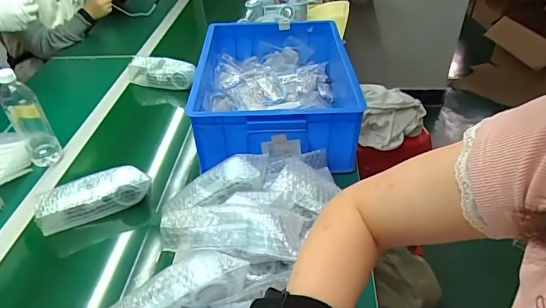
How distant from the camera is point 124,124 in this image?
1.251 metres

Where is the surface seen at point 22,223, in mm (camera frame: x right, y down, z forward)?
(-437, 120, 699)

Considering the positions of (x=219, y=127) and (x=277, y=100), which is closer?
(x=219, y=127)

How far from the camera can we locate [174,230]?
0.572 metres

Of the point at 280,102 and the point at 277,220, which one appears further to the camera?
the point at 280,102

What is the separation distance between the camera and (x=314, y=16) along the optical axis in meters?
1.369

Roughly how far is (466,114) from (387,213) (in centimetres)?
220.4

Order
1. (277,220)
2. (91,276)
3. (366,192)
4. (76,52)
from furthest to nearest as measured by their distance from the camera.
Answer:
(76,52) > (91,276) > (277,220) > (366,192)

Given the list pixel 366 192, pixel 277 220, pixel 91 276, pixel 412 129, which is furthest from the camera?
pixel 412 129

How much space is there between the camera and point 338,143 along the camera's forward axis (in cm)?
79.8

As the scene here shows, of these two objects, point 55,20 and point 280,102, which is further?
point 55,20

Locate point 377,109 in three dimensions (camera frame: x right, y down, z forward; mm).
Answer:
(311, -132, 1190)

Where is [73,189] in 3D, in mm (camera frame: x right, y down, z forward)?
(-377, 66, 758)

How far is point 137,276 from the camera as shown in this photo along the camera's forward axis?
67.0cm

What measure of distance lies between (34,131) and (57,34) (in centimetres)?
64.3

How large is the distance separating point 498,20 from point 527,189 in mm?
2713

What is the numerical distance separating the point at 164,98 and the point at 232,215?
694mm

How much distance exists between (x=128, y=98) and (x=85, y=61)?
0.207m

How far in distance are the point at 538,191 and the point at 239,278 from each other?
1.369 feet

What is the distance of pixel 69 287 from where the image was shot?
0.827 metres

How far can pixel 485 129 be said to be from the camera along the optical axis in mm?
273

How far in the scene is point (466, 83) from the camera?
236.4cm

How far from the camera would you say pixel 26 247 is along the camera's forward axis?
0.799m
